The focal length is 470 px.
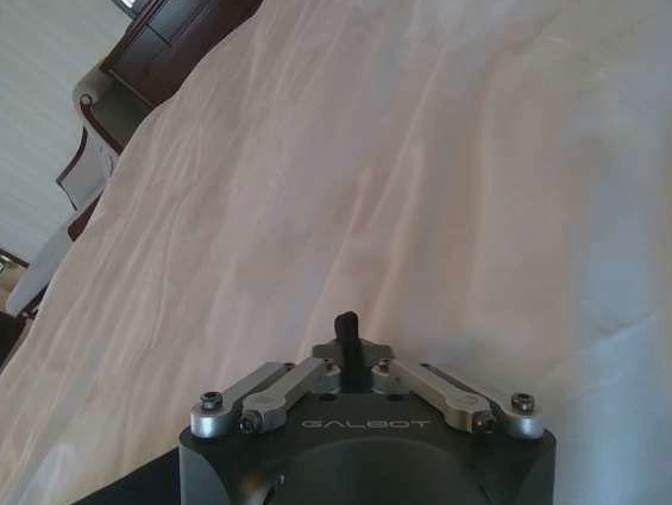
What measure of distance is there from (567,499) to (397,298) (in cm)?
12.2

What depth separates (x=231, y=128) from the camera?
683 mm

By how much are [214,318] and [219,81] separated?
710 millimetres

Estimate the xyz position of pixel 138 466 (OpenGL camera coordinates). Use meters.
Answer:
(-0.135, -0.146, -0.317)

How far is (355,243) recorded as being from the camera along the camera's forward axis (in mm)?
308

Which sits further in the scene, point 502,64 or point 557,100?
point 502,64

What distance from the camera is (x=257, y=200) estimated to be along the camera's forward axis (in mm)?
445

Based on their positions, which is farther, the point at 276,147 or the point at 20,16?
the point at 20,16

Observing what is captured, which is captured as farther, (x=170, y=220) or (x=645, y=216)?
(x=170, y=220)

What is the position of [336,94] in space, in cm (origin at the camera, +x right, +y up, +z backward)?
(0.0, 15.8, -46.6)

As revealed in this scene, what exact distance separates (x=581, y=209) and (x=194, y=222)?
1.383ft

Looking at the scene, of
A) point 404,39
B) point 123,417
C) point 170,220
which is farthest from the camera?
point 170,220

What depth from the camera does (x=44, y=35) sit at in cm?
302.2

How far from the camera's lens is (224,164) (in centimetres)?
59.1

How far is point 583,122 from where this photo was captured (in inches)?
8.95

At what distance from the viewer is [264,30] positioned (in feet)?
3.07

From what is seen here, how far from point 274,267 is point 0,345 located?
5.08m

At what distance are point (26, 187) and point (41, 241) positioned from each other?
0.52 metres

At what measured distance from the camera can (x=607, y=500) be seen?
147 millimetres

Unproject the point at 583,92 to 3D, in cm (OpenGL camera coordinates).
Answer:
(12.5, 8.1, -23.6)

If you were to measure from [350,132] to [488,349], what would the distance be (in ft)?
0.83

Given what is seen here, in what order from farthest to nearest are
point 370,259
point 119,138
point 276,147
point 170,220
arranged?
1. point 119,138
2. point 170,220
3. point 276,147
4. point 370,259

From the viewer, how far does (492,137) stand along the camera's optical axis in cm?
27.2
